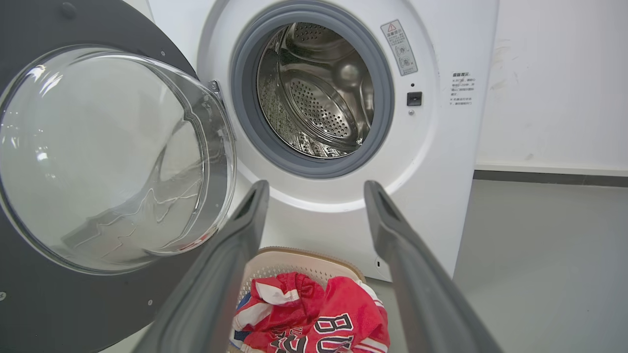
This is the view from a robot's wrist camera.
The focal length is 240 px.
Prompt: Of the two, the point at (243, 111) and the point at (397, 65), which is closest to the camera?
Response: Closer: the point at (397, 65)

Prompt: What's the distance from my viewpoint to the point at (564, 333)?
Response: Depth: 47.1cm.

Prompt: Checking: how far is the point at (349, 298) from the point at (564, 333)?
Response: 48.9cm

